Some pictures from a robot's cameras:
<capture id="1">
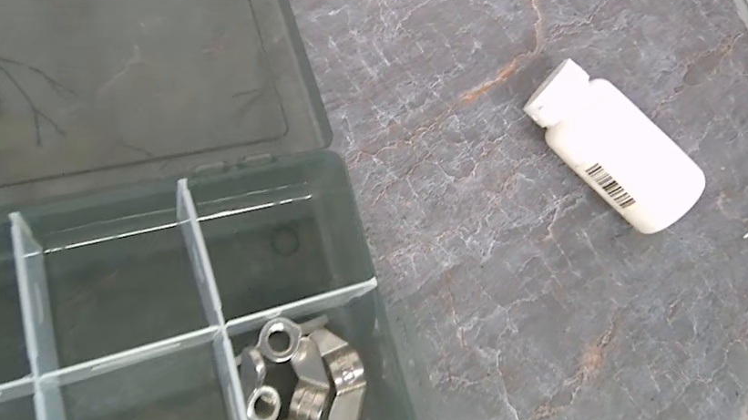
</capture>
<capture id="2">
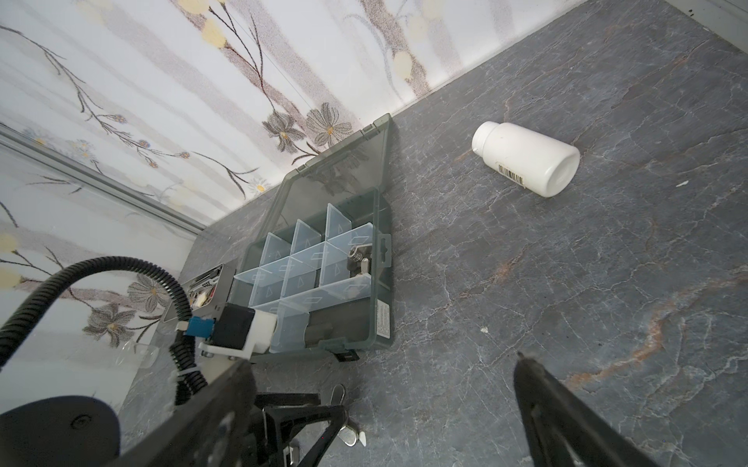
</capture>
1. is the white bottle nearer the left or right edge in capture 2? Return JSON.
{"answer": "right"}
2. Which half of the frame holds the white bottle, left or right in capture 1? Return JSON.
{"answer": "right"}
